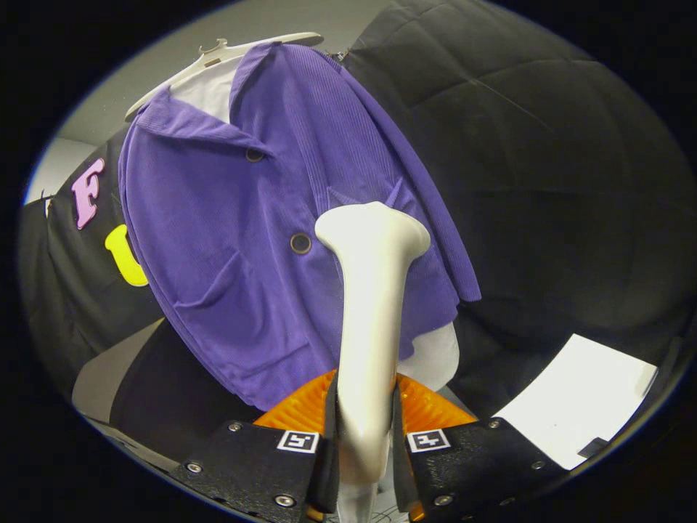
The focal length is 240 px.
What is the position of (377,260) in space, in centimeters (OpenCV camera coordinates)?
(1.7, -0.1, 13.4)

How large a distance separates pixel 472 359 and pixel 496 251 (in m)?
0.673

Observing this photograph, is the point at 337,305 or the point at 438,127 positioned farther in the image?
the point at 438,127

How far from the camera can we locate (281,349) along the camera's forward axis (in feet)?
0.873

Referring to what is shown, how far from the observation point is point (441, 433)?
0.185 feet

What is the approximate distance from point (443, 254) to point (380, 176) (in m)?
0.150

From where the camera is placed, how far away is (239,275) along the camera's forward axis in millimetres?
255

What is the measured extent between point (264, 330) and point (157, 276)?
0.552ft

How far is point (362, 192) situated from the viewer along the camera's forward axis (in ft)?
0.894

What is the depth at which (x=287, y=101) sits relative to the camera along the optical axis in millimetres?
239

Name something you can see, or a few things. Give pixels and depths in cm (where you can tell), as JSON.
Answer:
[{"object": "garment steamer", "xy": [369, 304], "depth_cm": 12.3}, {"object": "white sheet", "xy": [576, 410]}, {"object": "white hanger", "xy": [215, 57]}, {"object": "purple shirt", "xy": [239, 240], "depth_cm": 25.1}]

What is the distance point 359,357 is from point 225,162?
0.266 meters

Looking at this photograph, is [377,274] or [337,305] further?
[337,305]

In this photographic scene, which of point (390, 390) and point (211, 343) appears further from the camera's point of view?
point (211, 343)

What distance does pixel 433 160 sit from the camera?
749 millimetres

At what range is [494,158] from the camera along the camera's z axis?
0.524 m

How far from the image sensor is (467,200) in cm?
69.8

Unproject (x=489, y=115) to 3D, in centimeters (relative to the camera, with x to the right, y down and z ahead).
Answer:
(38.1, -47.5, 45.2)
